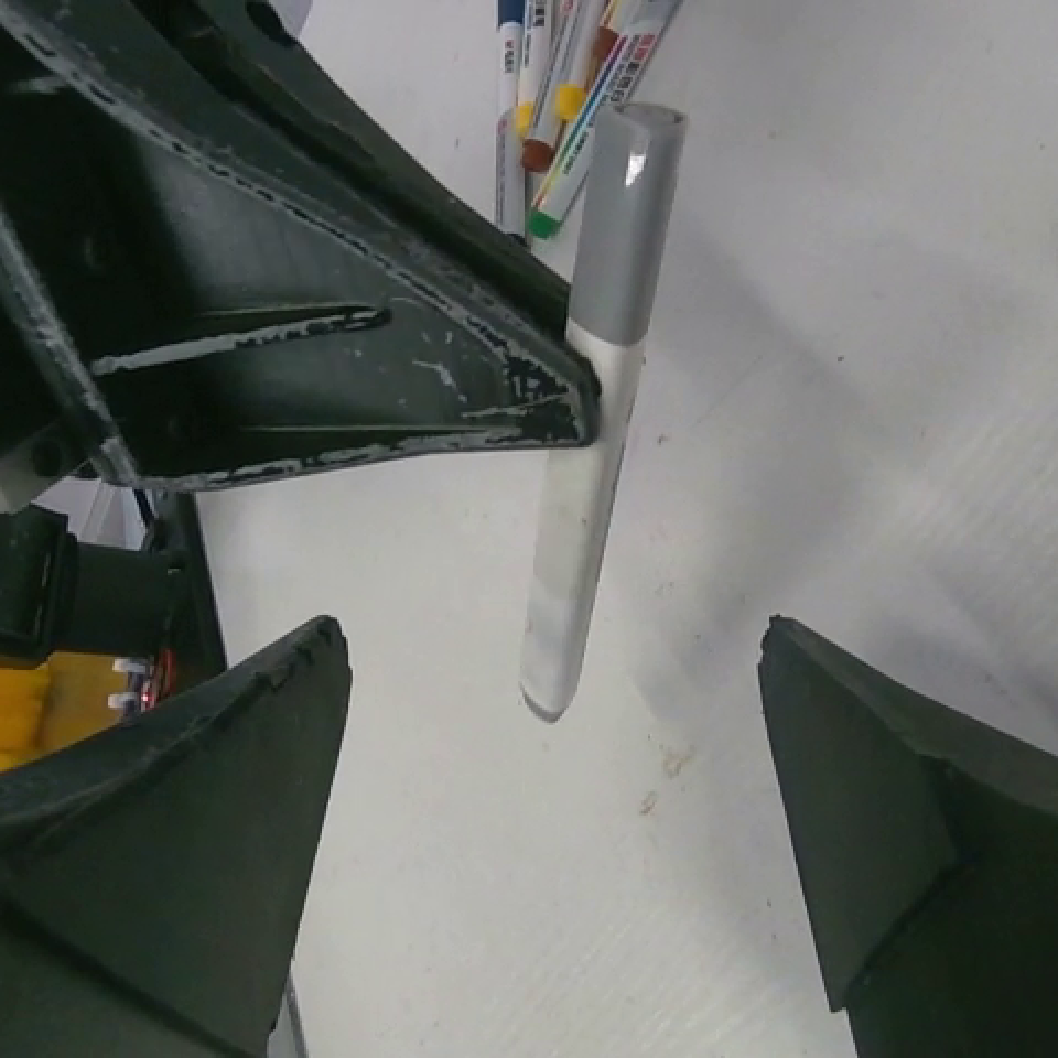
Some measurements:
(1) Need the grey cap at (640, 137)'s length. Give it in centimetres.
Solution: 3.0cm.
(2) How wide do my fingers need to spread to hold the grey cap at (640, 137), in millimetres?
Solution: 12mm.
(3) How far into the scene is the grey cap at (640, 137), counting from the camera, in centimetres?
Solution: 10.7cm.
